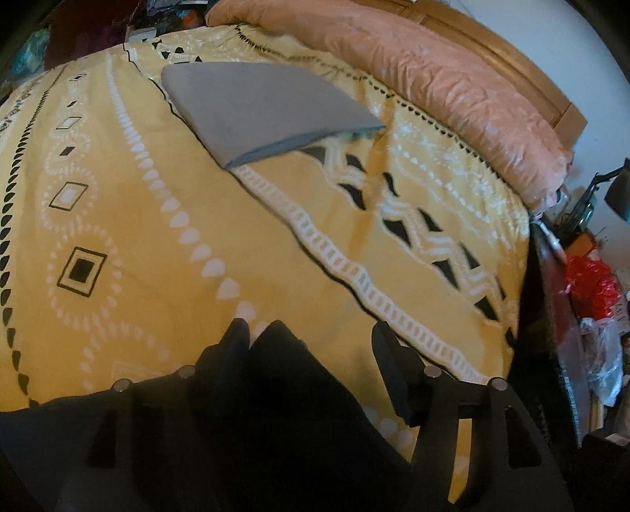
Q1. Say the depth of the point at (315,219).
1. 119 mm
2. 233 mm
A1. 2. 233 mm

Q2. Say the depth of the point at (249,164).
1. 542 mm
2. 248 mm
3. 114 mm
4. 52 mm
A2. 2. 248 mm

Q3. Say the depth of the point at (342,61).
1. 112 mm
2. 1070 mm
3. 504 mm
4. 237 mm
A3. 3. 504 mm

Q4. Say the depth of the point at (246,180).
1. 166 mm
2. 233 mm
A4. 2. 233 mm

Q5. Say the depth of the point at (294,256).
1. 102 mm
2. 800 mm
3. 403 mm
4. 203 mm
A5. 4. 203 mm

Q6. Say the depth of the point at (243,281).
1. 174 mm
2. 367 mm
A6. 1. 174 mm

